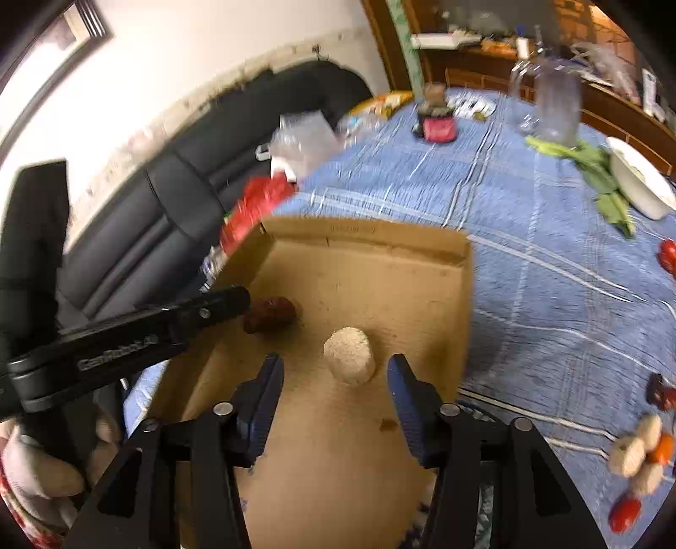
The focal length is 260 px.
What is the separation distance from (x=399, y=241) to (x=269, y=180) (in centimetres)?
57.1

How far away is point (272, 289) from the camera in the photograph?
9.52 inches

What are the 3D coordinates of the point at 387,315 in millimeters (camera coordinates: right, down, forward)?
(41, 18, 196)

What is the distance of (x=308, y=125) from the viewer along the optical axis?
637mm

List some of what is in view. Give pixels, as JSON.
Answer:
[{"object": "floral sleeve", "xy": [25, 519]}]

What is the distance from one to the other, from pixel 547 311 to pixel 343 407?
174 mm

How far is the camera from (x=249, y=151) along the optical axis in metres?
0.859

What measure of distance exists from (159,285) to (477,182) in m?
1.047

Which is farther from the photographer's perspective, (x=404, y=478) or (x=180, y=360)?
(x=180, y=360)

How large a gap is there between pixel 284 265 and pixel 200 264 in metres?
0.813

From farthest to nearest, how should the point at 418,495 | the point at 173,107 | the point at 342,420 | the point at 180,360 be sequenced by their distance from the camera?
the point at 173,107 → the point at 180,360 → the point at 342,420 → the point at 418,495

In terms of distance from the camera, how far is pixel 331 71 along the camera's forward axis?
0.854 meters

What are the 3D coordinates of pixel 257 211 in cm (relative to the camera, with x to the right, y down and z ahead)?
(-19.7, -20.4, 62.2)

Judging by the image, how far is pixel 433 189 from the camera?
0.793 feet

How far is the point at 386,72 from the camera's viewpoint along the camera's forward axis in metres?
0.976

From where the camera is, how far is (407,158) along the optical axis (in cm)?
30.7

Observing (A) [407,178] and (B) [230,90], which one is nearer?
(A) [407,178]

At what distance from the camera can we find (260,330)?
20.9 cm
